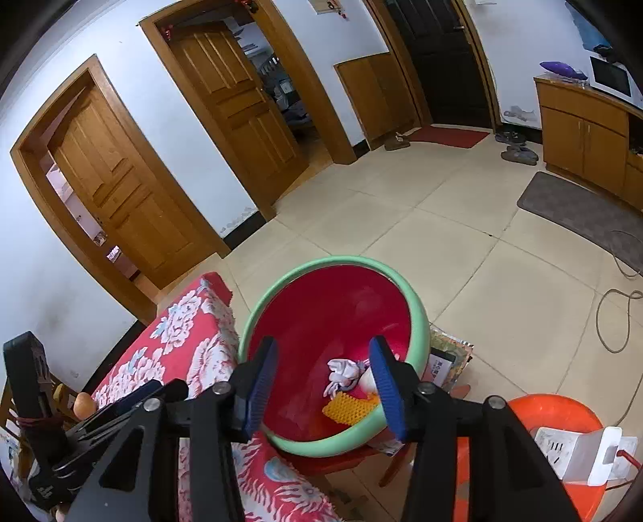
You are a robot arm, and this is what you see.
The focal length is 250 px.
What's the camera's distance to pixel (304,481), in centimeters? The camera is 16.3cm from pixel (304,481).
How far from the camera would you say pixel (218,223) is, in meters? Pixel (218,223) sits about 1.658m away.
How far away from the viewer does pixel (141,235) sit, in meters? Approximately 1.653m.
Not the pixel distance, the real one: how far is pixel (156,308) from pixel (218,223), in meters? 0.981m
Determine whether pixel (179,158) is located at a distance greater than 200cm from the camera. No
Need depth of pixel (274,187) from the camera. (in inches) The depth is 81.2in.
